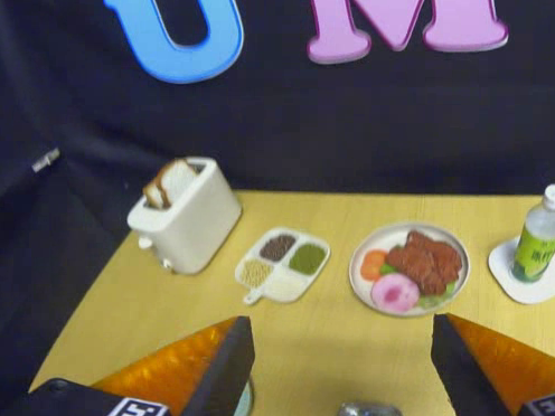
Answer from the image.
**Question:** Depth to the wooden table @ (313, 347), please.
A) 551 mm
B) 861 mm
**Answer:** A) 551 mm

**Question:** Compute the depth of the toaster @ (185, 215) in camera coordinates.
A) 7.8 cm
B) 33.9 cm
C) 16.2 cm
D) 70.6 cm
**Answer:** D) 70.6 cm

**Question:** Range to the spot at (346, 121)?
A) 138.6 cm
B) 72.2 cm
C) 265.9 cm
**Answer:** B) 72.2 cm

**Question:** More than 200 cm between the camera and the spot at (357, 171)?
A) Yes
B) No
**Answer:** B) No

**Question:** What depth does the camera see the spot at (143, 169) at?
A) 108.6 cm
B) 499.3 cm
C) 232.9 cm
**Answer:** A) 108.6 cm

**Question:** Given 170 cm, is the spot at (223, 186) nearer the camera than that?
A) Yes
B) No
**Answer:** A) Yes

